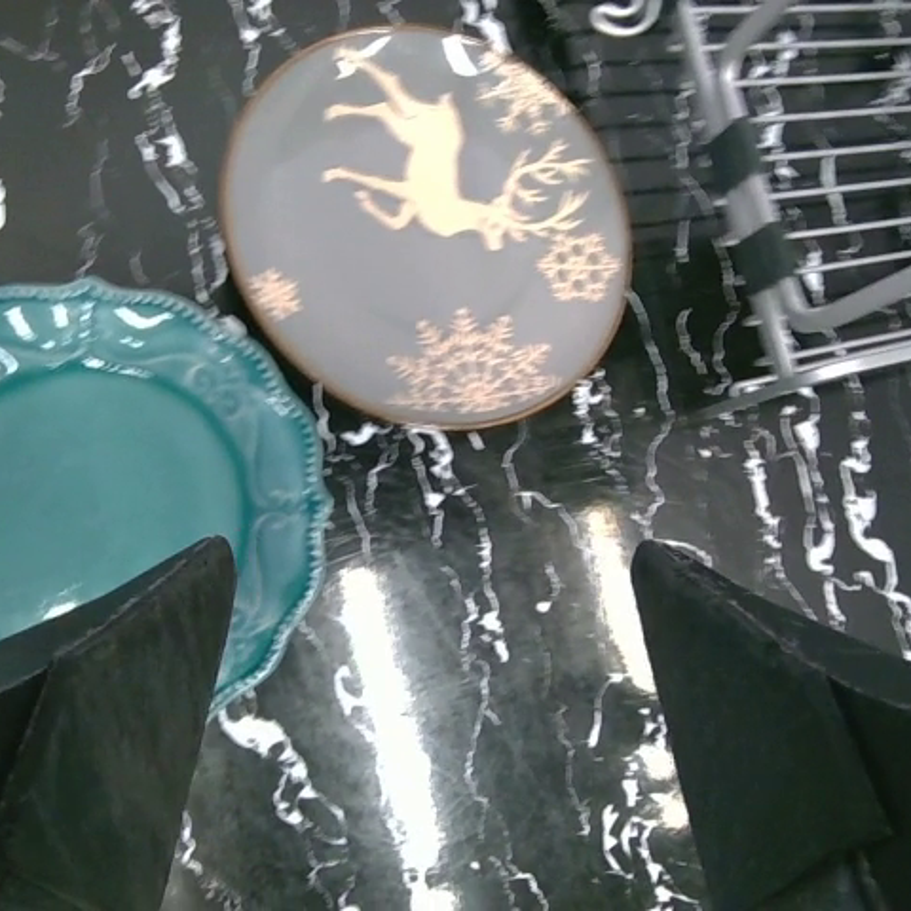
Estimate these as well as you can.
Distance of the grey plate at (427, 217) from the gripper fingertips?
27.9 centimeters

Would the teal plate at (48, 437) remain out ahead of the end effector after it moves 8 centimeters forward?
Yes

Give me the side offset to the teal plate at (48, 437), measured from the fingertips.
Left: 17.7 centimeters

